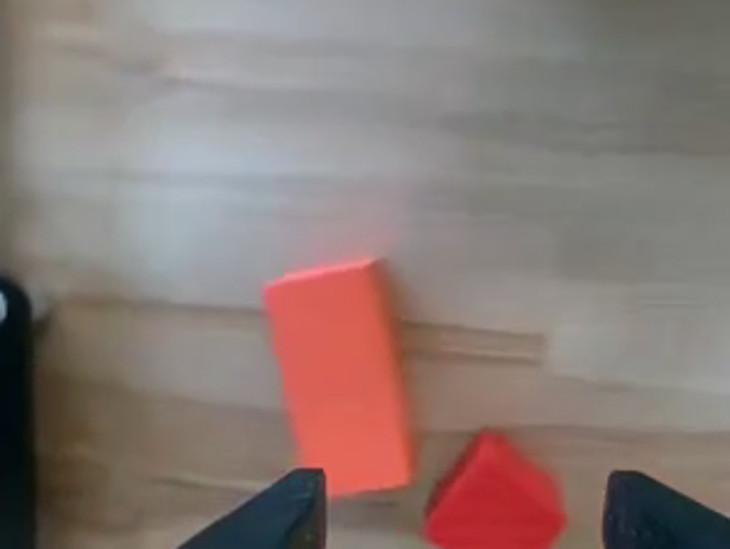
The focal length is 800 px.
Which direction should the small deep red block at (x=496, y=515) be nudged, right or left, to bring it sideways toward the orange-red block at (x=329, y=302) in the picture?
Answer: Left.
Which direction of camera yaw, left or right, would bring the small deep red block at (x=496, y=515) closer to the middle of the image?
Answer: Right.
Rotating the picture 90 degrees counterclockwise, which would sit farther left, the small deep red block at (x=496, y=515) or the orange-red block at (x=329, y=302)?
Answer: The orange-red block.
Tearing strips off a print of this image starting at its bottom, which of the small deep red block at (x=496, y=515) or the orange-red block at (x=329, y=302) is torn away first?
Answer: The small deep red block.
